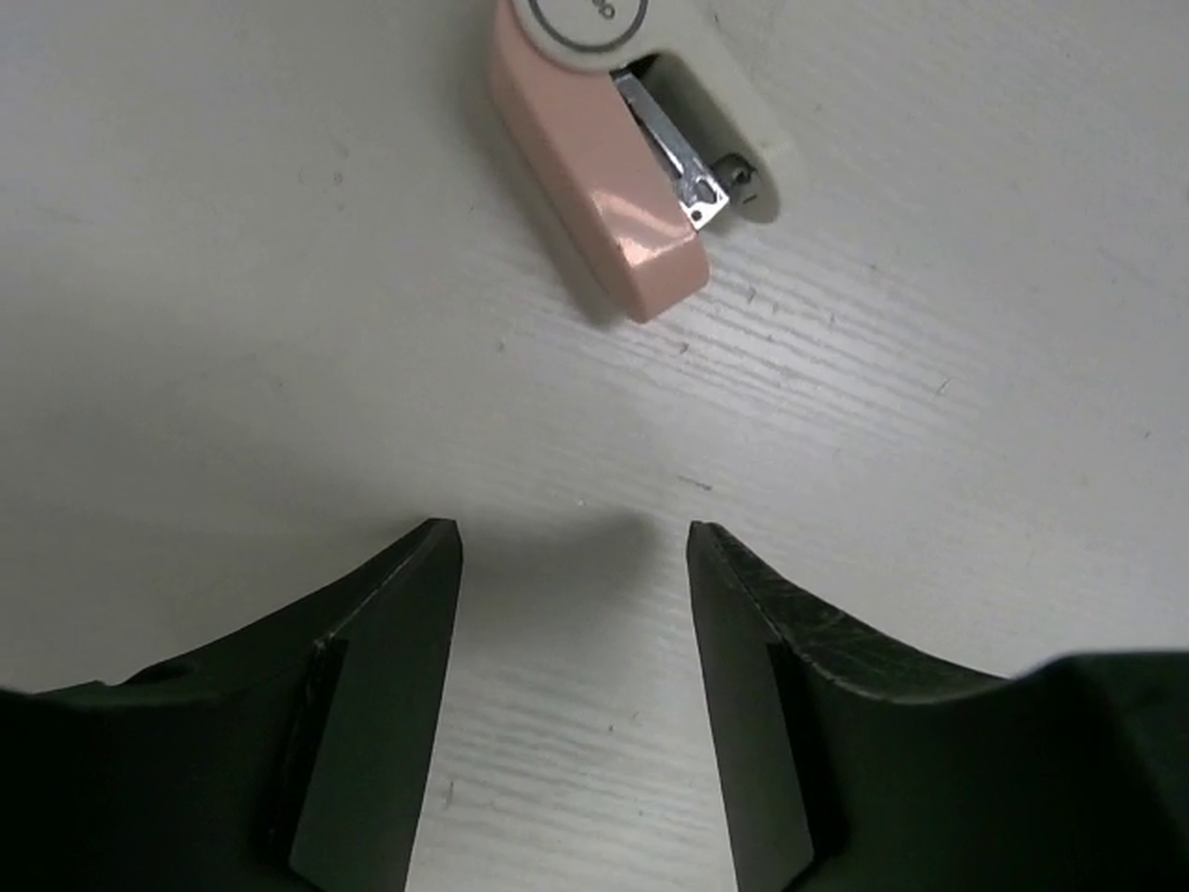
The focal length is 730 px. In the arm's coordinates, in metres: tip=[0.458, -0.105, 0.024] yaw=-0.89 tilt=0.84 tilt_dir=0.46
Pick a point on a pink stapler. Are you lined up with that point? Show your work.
Pink stapler: pixel (645, 134)
Going straight down, the gripper lands at: (563, 528)
Error right in the image ~ 0.014 m
Error up in the image ~ 0.079 m
Image right, in the arm's axes = (cos(yaw), sin(yaw)) = (cos(-0.89), sin(-0.89)) = (0.629, -0.777)
Image up, in the arm's axes = (-sin(yaw), cos(yaw)) = (0.777, 0.629)
Move = error right * image right + error up * image up = 0.014 * (0.629, -0.777) + 0.079 * (0.777, 0.629) = (0.070, 0.039) m
Goal = tip + move = (0.458, -0.105) + (0.070, 0.039) = (0.528, -0.066) m
Length of the move = sqrt(0.070**2 + 0.039**2) = 0.080 m
Lined up (within 0.02 m)? 0.080 >= 0.02, so no
